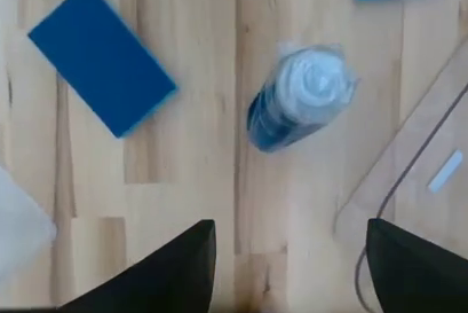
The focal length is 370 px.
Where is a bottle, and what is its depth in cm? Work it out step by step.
Position in the image: (300, 98)
Edge pixels: (277, 63), (315, 131)
Size in the image = √((315 - 277)² + (131 - 63)²) = 78 px
True size ≈ 3.3 cm
Depth = focal length · true size / size in the image = 370 · 3.3 / 78 = 15.7 cm
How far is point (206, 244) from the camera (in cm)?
9.2
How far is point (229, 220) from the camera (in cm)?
31.7
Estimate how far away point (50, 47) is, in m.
0.28
